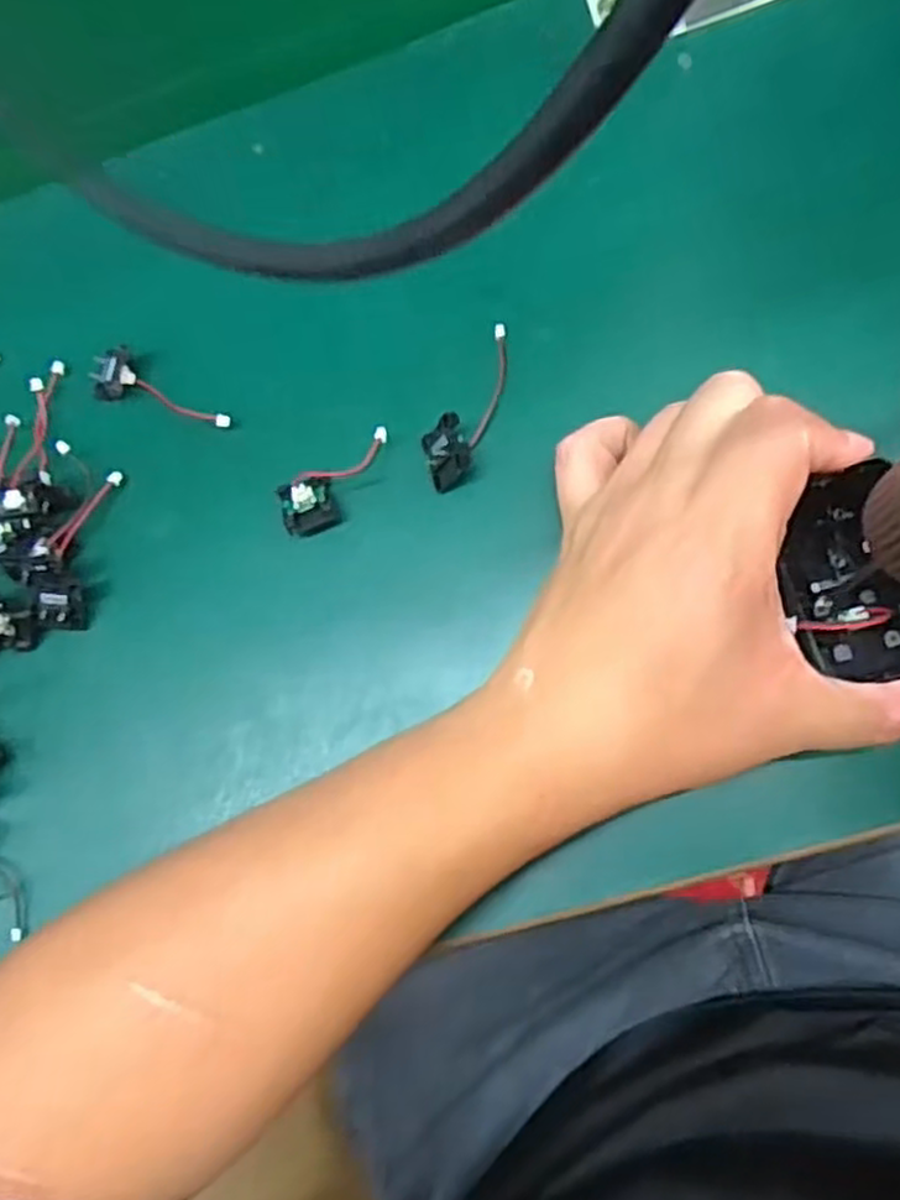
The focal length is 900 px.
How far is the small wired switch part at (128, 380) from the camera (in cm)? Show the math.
Edge pixels: (92, 384), (233, 419)
Actual size ≈ 5.8 cm
Size in the image = √((233 − 92)² + (419 − 384)²) = 145 px
Distance from the camera = focal length × actual size ÷ size in the image = 900 × 5.8 ÷ 145 = 36.0 cm
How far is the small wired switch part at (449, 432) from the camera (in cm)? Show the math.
Edge pixels: (504, 324), (435, 490)
Actual size ≈ 6.8 cm
Size in the image = √((504 − 435)² + (490 − 324)²) = 180 px
Distance from the camera = focal length × actual size ÷ size in the image = 900 × 6.8 ÷ 180 = 34.0 cm
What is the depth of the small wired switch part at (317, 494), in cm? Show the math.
Edge pixels: (280, 506), (388, 439)
Actual size ≈ 4.9 cm
Size in the image = √((388 − 280)² + (506 − 439)²) = 127 px
Distance from the camera = focal length × actual size ÷ size in the image = 900 × 4.9 ÷ 127 = 34.7 cm
